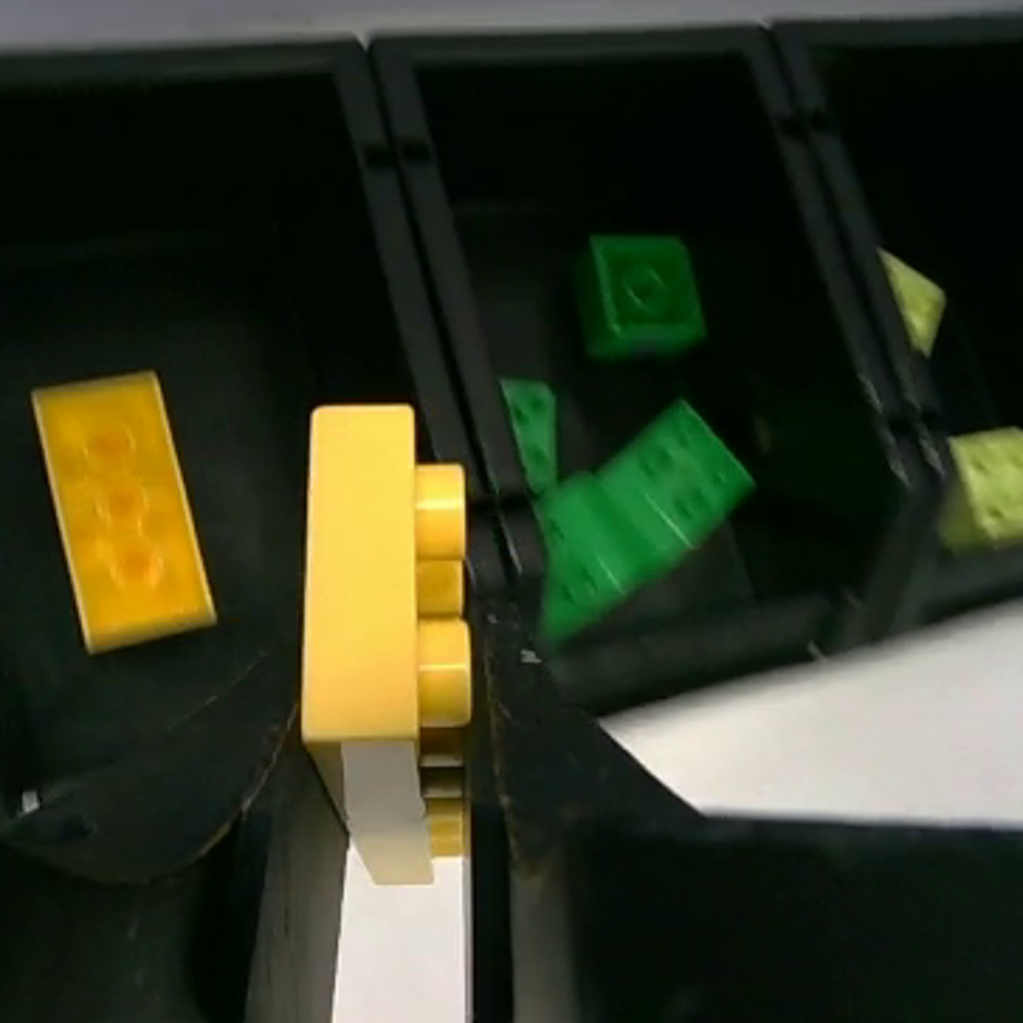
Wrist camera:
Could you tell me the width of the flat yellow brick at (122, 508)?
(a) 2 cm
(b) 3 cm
(b) 3 cm
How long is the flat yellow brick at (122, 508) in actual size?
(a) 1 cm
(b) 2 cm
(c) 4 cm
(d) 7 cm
(d) 7 cm
